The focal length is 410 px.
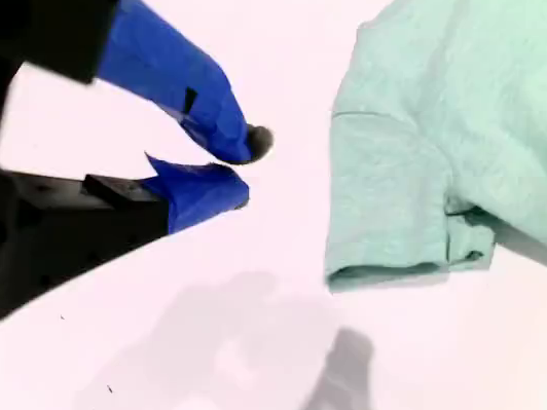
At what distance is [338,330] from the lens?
14.4cm

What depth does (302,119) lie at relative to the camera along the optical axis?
0.641ft

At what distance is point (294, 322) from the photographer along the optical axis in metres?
0.157

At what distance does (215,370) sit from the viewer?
0.564 ft

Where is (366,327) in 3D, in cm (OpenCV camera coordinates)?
(3.2, 4.2, 13.8)

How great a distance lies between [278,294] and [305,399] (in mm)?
42

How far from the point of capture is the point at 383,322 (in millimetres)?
135

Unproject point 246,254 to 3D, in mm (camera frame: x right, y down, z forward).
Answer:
(-13, 23, 186)

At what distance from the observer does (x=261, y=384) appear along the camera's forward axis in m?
0.155

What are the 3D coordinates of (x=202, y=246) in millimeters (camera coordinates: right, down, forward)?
(-37, 21, 207)

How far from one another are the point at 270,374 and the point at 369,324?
0.148ft

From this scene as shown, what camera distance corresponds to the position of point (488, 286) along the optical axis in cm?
12.0

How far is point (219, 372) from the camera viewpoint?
0.558 feet

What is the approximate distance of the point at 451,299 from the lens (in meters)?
0.125

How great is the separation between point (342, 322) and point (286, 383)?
0.032m
